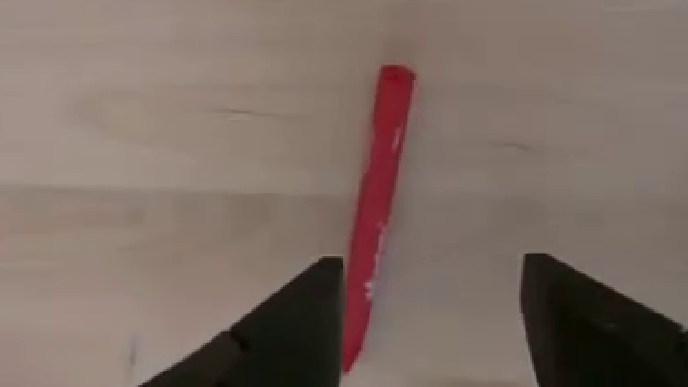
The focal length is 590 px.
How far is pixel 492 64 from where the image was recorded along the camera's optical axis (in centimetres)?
13.0

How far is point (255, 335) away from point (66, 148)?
9.5 centimetres

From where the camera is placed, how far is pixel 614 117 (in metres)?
0.13

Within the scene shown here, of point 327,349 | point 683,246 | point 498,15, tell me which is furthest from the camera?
point 683,246

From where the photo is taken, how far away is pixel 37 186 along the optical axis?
150mm

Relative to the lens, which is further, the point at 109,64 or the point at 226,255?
the point at 226,255

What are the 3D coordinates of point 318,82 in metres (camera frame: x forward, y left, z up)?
(0.134, 0.006, 0.025)

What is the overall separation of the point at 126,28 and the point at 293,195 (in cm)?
5.4

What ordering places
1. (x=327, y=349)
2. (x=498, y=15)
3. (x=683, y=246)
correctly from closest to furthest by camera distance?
(x=327, y=349)
(x=498, y=15)
(x=683, y=246)

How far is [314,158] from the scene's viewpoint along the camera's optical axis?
0.469 ft

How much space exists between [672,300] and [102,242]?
15.4cm

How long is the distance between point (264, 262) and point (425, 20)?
0.244ft

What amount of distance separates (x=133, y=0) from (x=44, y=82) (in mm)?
30

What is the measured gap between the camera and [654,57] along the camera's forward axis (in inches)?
5.01

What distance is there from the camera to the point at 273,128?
14.0 cm

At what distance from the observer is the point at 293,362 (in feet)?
0.23

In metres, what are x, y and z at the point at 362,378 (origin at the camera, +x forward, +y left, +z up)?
(0.174, -0.006, -0.054)

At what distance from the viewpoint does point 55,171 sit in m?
0.15

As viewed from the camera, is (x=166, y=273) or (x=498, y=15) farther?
(x=166, y=273)

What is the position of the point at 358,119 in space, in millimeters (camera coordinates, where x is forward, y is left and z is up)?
(138, -4, 17)

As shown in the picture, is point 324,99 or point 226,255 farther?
point 226,255

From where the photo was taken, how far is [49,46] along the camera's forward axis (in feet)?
0.44
